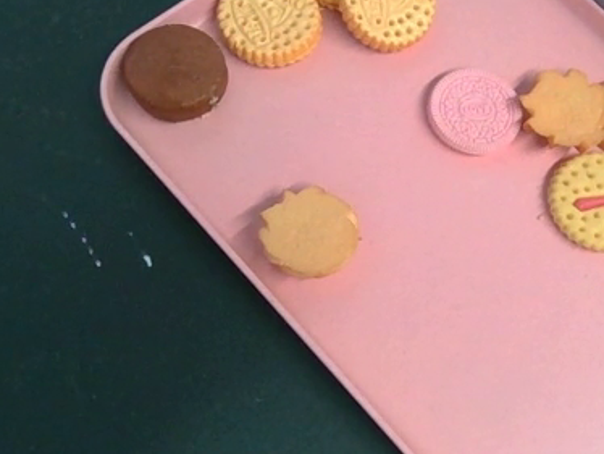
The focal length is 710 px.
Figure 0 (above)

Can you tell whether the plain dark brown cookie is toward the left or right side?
left

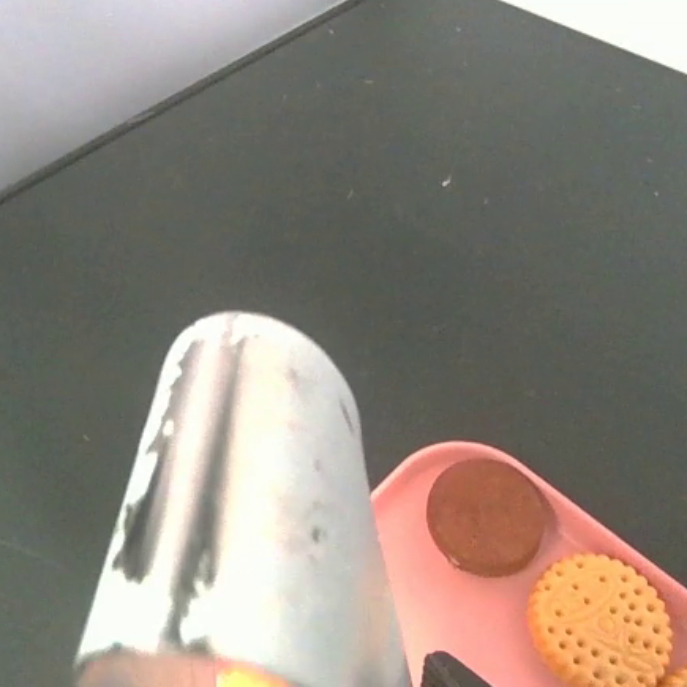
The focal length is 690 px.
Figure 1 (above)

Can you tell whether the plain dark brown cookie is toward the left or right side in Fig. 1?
right

